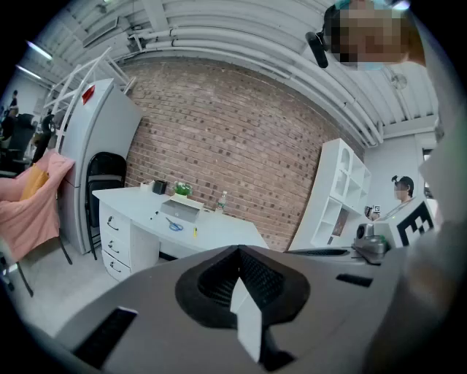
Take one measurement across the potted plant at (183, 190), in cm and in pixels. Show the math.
Real size ≈ 16.8 cm
Endpoints: (173, 188), (191, 192)
Size in the image = √((191 − 173)² + (192 − 188)²) = 18 px
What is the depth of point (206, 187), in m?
1.062
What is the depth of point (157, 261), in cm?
89.9
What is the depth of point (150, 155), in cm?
96.5
